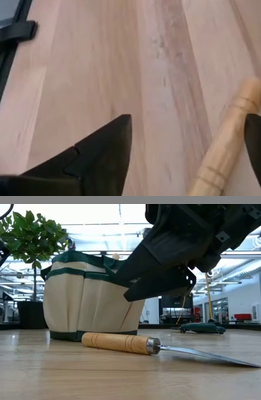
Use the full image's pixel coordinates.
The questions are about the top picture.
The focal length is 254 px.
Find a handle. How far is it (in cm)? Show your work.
Pixel: (225, 150)
Edges: (211, 145), (237, 157)
Size in pixels = √((237 - 211)² + (157 - 145)²) = 29 px
True size ≈ 1.8 cm
Depth = focal length × true size / size in pixels = 254 × 1.8 / 29 = 15.8 cm
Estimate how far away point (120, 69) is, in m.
0.227
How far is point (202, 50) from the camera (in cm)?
21.4
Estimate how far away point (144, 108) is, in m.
0.198
